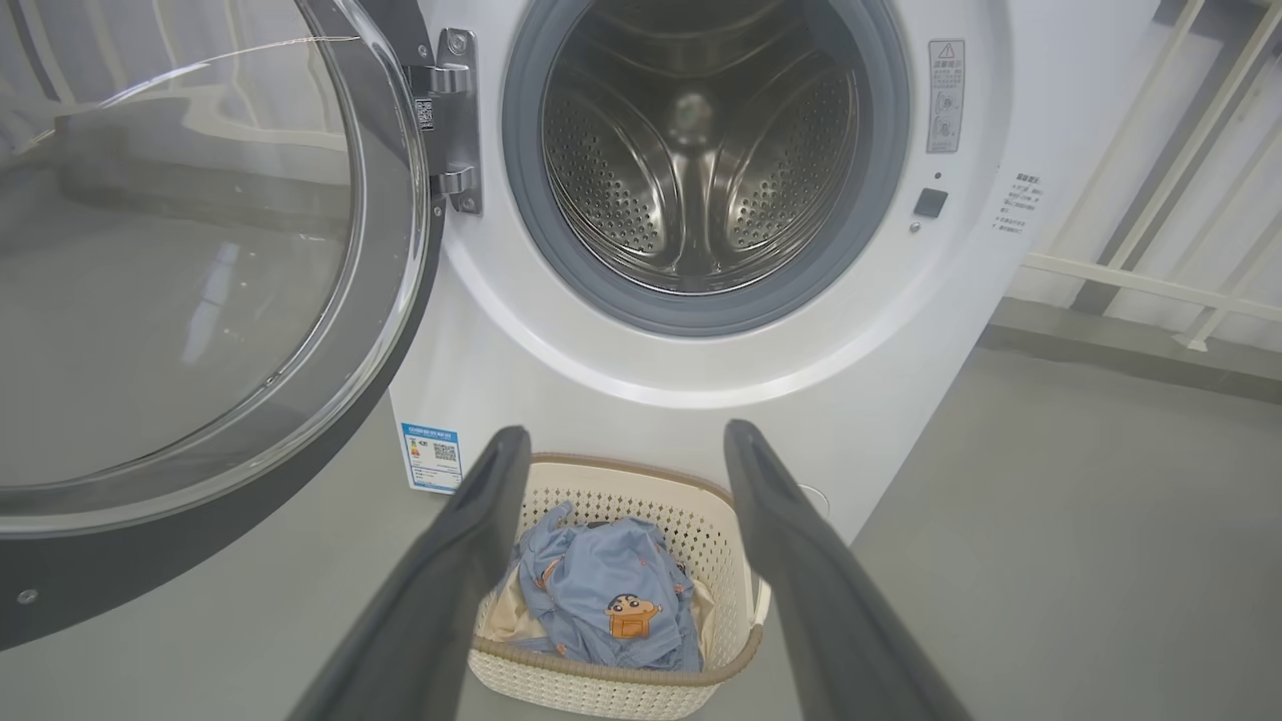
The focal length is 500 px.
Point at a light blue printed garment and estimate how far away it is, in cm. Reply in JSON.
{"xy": [607, 589], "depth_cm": 47.1}
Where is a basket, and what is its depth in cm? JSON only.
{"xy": [612, 489], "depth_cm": 56.5}
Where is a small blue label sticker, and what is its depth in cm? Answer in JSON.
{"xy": [434, 459], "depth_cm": 58.6}
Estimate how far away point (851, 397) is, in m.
0.50
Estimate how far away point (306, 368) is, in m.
0.29
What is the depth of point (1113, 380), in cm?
121.4
